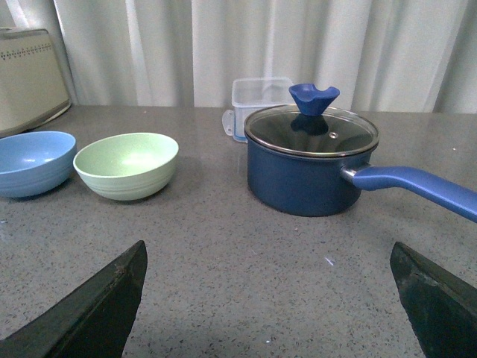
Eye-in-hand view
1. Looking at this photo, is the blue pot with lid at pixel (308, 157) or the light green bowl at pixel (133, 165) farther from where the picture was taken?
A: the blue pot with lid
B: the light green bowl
B
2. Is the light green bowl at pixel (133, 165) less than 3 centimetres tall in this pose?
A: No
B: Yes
A
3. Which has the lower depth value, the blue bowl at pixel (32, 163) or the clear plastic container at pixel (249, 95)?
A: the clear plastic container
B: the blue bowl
B
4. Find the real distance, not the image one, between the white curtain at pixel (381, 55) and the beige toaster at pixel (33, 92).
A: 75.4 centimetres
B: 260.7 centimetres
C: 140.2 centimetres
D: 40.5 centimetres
A
